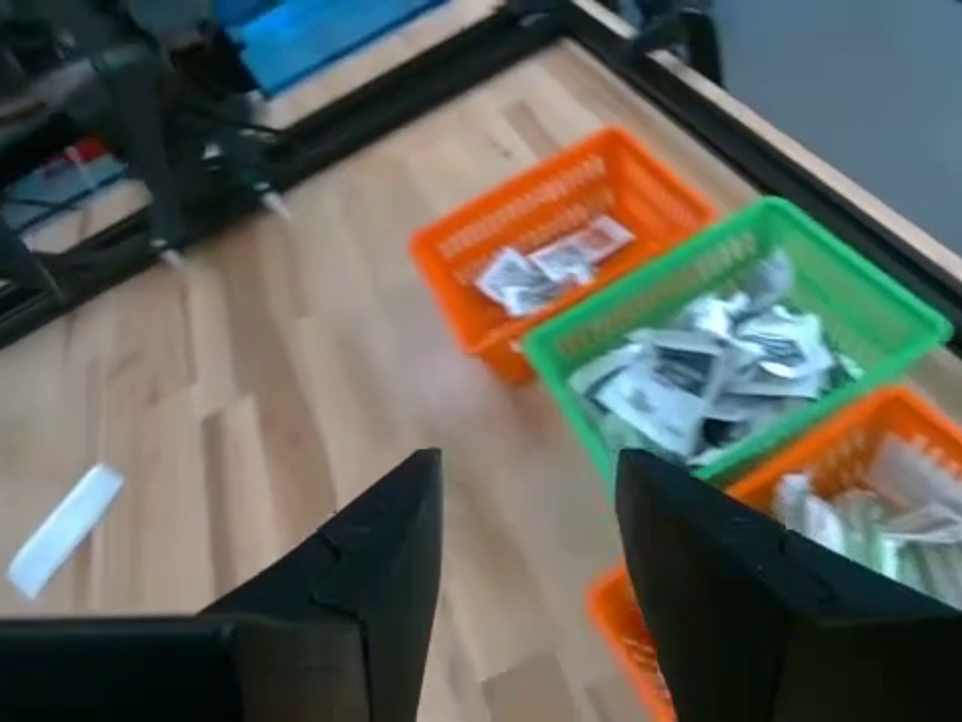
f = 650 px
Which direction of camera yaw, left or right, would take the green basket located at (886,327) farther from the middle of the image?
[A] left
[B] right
A
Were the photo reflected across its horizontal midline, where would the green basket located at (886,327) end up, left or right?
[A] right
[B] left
A
